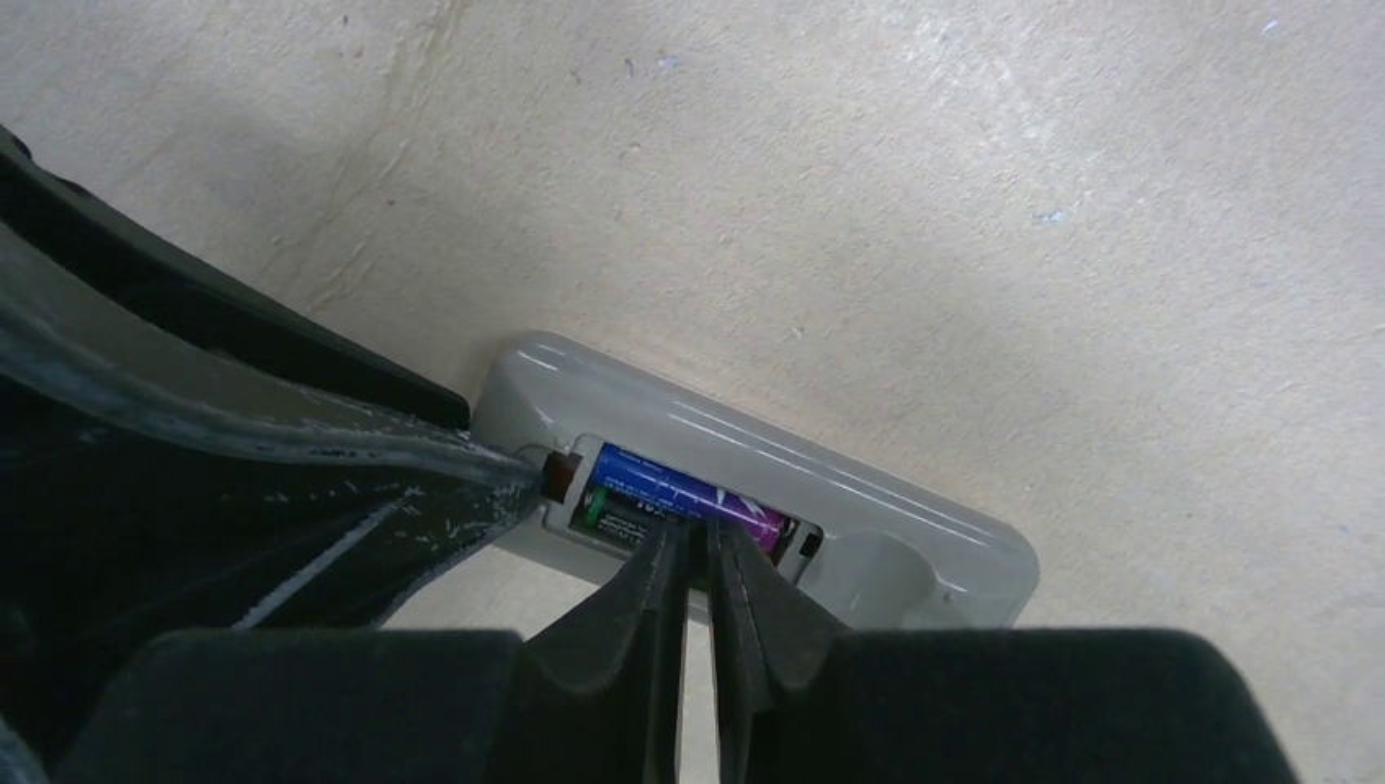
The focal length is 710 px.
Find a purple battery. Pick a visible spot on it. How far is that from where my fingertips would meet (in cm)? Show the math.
Where the fingertips would meet: pixel (696, 528), depth ≈ 14.8 cm
Purple battery: pixel (632, 474), depth ≈ 14.7 cm
Ahead = object depth − fingertip depth = 14.7 − 14.8 = -0.1 cm
Right of the fingertips ≈ -1.3 cm
Down from the fingertips ≈ -1.1 cm
Total distance = √(ahead² + right² + down²) = √((-0.1)² + (-1.3)² + (-1.1)²) = 1.7 cm
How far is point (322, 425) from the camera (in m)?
0.086
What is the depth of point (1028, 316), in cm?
16.4
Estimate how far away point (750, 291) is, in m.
0.159
